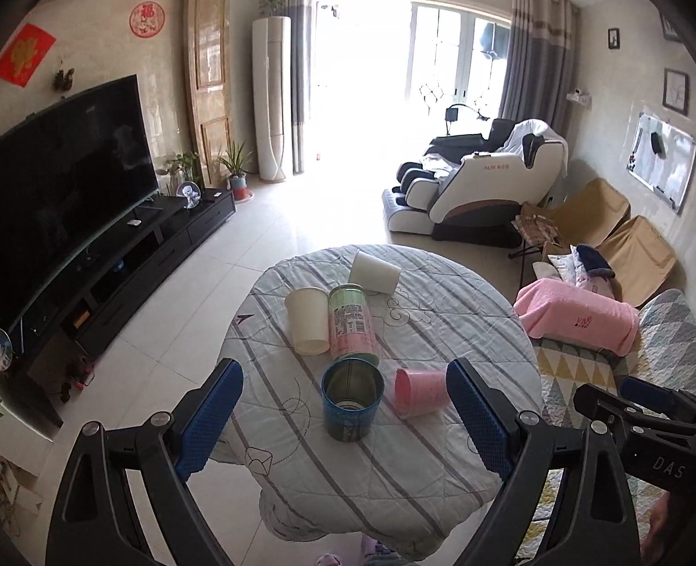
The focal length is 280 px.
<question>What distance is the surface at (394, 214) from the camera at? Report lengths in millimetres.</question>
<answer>1922 millimetres</answer>
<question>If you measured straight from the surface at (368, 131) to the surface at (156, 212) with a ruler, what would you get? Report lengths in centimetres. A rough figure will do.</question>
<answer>247 centimetres</answer>
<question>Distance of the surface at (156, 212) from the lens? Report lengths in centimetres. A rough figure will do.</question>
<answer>140 centimetres</answer>
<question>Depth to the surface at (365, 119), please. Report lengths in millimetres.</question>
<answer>2812 millimetres</answer>
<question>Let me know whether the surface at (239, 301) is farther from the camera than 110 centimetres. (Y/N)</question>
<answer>Y</answer>
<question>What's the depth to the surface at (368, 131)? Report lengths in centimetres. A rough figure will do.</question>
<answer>290 centimetres</answer>
